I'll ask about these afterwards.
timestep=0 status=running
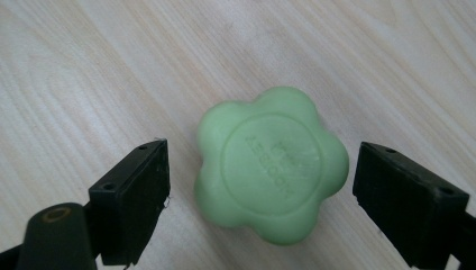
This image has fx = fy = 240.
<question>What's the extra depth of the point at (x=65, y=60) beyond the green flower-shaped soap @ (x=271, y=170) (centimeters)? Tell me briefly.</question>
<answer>Looks like 3.6 cm.</answer>
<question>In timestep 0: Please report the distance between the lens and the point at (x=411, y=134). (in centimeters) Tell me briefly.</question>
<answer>Looks like 13.3 cm.</answer>
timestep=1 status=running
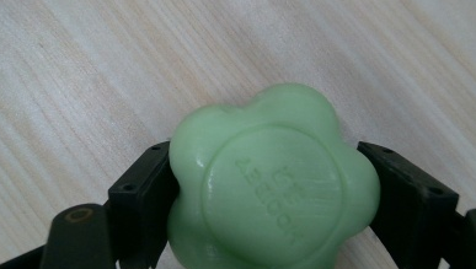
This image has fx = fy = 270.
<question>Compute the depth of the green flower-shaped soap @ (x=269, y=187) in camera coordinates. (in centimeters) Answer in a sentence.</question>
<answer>I'd estimate 6.4 cm.</answer>
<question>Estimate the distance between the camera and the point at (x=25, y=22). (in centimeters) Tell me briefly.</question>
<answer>10.5 cm from the camera.</answer>
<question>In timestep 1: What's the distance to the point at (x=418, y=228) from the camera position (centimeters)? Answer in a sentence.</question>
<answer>The point at (x=418, y=228) sits about 6.5 cm away.</answer>
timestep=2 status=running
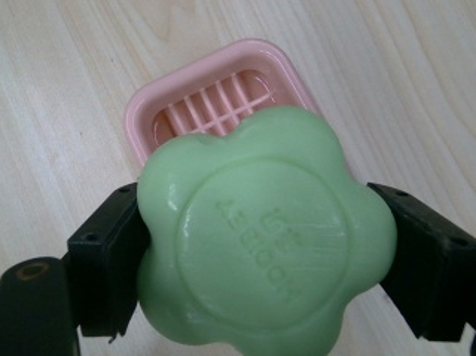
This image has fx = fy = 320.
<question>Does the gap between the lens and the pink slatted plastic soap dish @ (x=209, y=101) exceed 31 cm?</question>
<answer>no</answer>
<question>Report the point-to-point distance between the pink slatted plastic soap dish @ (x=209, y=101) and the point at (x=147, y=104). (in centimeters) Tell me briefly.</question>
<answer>roughly 3.0 cm</answer>
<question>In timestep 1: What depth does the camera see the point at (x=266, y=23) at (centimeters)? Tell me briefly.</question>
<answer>Estimated at 10.8 cm.</answer>
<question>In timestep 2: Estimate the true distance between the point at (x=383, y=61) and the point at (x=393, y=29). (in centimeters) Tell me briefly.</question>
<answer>Straight line: 2.0 cm.</answer>
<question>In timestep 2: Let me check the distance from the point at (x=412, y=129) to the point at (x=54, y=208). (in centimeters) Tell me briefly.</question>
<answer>Close to 20.2 cm.</answer>
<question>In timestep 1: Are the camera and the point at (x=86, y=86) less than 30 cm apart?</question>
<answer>yes</answer>
